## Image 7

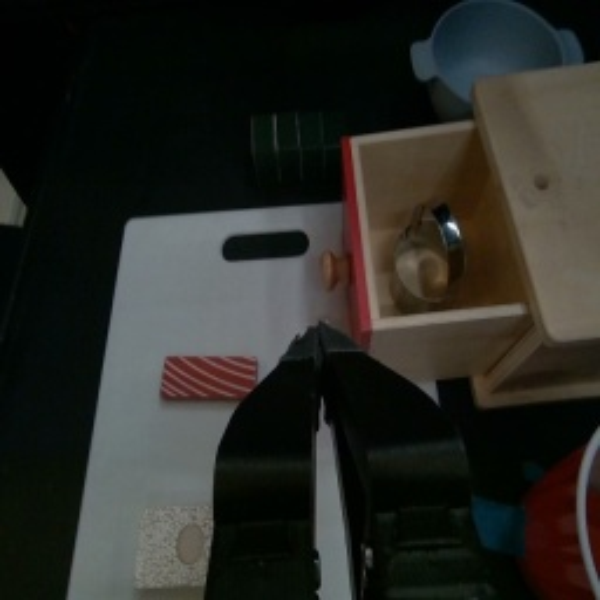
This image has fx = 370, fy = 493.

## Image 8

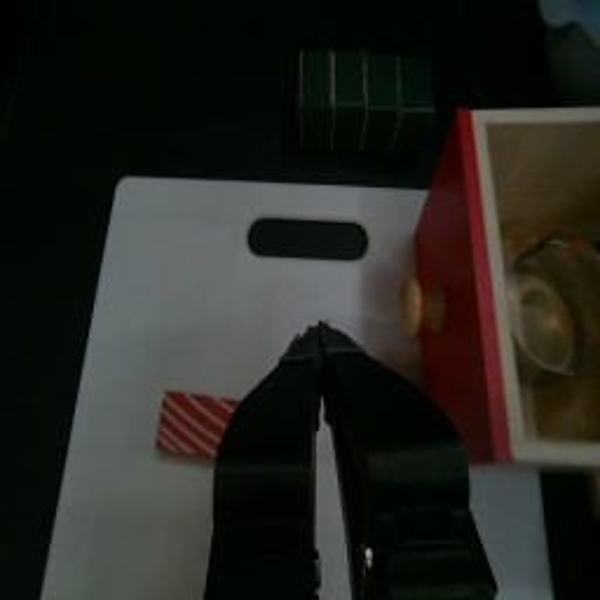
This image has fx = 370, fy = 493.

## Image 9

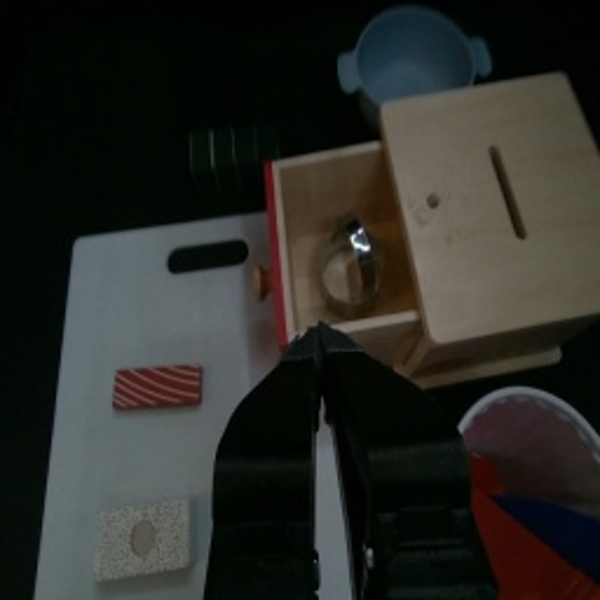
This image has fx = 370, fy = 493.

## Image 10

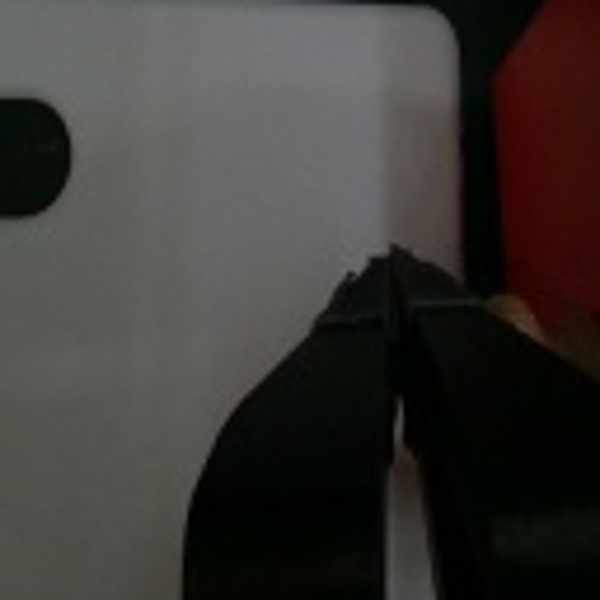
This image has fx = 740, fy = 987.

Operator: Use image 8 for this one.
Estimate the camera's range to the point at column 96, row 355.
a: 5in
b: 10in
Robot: b
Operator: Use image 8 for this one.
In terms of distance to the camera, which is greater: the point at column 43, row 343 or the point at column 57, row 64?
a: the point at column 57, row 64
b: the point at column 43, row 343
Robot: a
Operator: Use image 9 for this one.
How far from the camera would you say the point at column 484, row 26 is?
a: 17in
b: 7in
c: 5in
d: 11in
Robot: a
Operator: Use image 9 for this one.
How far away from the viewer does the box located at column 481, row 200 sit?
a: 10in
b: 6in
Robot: a
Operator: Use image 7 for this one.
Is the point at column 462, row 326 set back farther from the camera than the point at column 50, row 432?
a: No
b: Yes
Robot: a
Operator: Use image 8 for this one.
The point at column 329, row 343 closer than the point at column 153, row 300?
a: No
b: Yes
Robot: b
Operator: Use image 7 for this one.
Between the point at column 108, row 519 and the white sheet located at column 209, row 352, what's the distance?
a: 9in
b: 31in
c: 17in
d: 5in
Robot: d
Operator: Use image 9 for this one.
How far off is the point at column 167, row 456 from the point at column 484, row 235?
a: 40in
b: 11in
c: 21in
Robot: b
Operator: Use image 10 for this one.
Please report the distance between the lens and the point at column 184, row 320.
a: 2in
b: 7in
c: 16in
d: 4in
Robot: b
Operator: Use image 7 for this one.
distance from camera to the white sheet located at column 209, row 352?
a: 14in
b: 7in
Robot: a
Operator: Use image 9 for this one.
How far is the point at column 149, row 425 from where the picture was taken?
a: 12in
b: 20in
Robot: a
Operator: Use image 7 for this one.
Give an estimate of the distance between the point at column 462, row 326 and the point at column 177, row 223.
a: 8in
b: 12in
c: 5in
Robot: b
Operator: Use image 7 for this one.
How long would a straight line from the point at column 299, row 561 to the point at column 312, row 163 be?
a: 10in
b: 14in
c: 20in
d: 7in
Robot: b
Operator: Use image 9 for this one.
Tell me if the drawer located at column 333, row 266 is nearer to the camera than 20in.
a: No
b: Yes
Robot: b
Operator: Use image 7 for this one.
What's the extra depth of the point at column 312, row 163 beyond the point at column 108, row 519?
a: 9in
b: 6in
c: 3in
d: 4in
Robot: d
